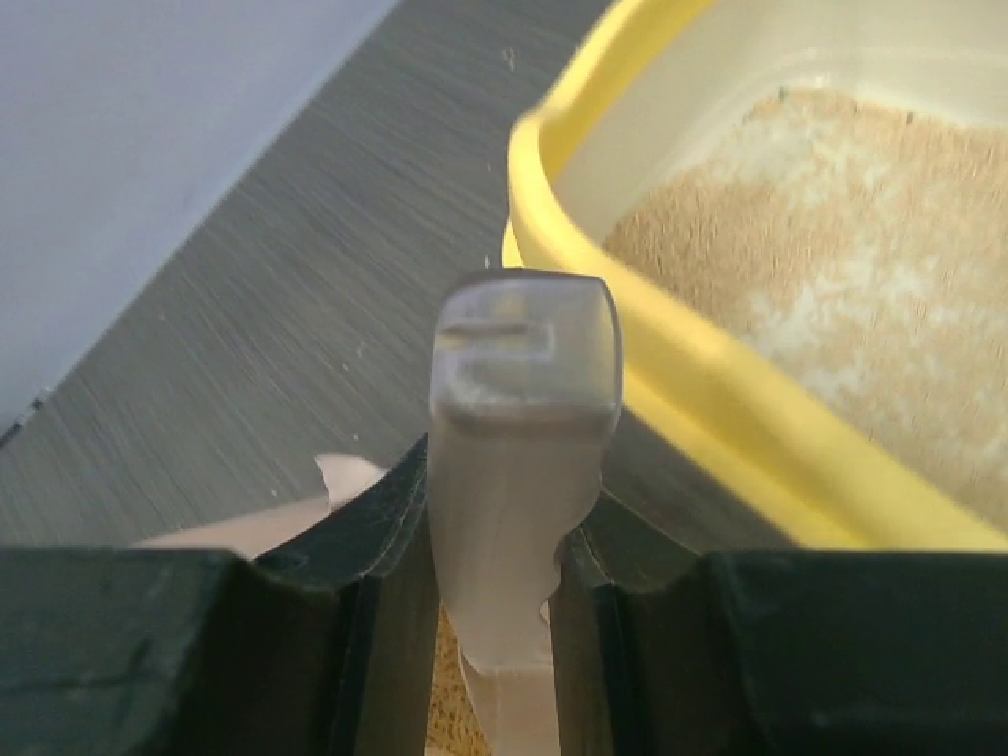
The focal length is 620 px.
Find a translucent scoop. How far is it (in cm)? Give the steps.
Pixel: (526, 370)
Opposite edges: (429, 472), (599, 477)
Span in pixels = √((599 − 429)² + (477 − 472)²) = 170 px
Actual span ≈ 2.5 cm
Depth = focal length × actual span / span in pixels = 620 × 2.5 / 170 = 9.1 cm
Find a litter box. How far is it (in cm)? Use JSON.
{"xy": [667, 74], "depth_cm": 35.9}
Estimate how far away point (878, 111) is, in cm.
37.0
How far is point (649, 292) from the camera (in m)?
0.23
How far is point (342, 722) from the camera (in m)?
0.06
